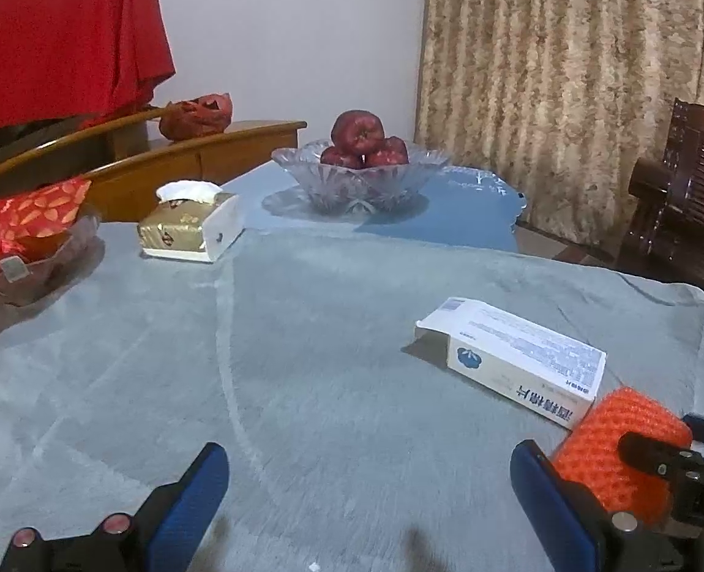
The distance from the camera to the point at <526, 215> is 199.4 cm.
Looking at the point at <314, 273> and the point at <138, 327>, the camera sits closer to the point at <138, 327>.
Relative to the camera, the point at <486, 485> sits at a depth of 17.2 cm.
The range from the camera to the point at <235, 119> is 152.4 cm.
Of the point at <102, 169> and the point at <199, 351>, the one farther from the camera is the point at <102, 169>.
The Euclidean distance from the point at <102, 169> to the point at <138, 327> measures 84.4 cm.
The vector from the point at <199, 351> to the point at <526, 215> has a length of 210.7 cm.
